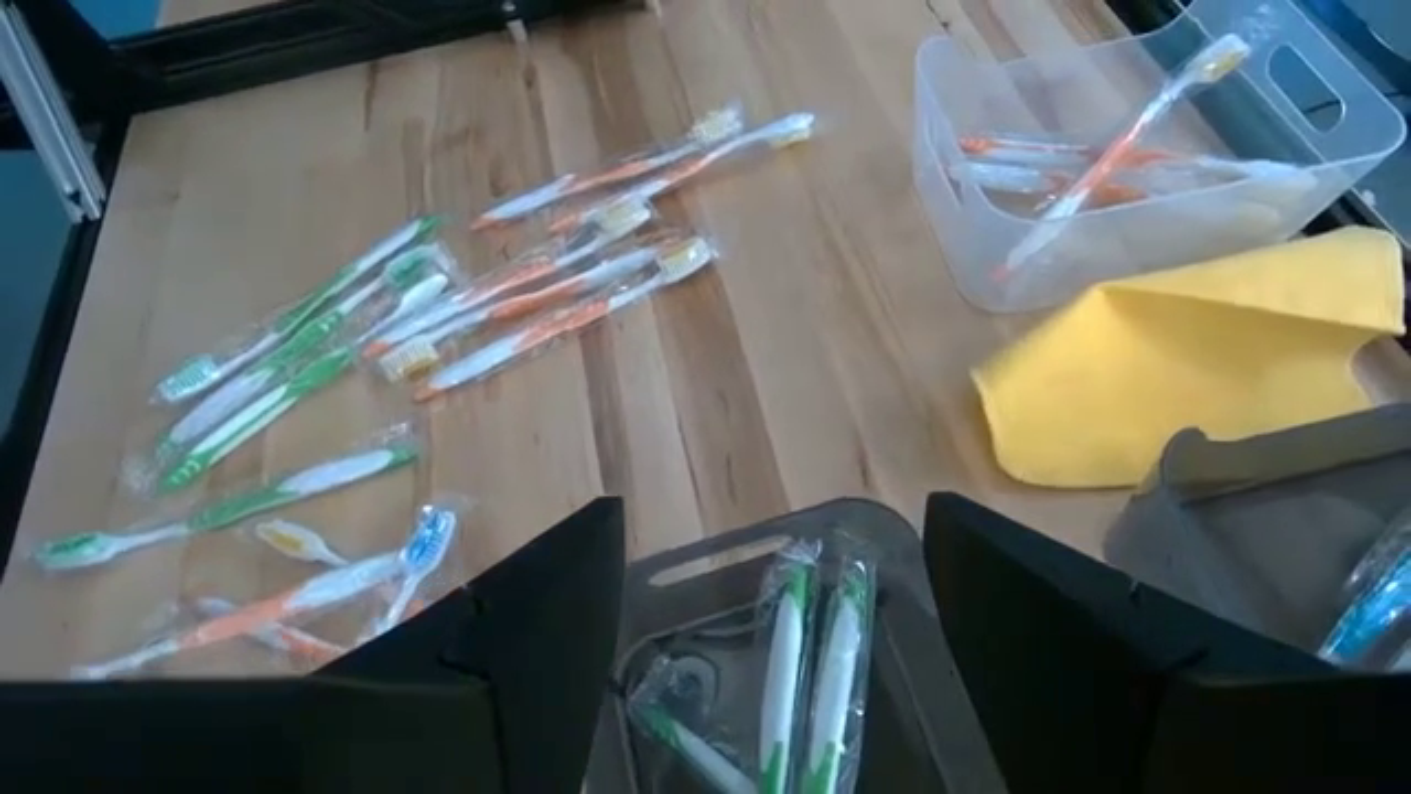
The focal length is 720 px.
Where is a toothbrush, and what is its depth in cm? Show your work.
Pixel: (84, 550)
Edges: (37, 563), (418, 452)
Apparent size = √((418 − 37)² + (563 − 452)²) = 397 px
True size ≈ 19.6 cm
Depth = focal length × true size / apparent size = 720 × 19.6 / 397 = 35.5 cm
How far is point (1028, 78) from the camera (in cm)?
47.4
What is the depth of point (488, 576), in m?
0.076
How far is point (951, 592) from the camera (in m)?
0.095
